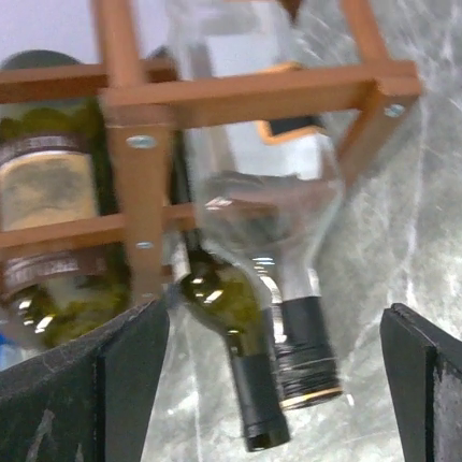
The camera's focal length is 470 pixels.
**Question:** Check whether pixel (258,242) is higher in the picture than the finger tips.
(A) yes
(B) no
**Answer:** (A) yes

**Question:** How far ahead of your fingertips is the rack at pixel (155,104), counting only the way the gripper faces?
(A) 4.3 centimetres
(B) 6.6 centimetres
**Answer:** (B) 6.6 centimetres

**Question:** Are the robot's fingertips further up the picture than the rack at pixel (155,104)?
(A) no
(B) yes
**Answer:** (A) no

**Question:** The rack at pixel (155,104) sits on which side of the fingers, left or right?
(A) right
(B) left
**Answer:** (B) left

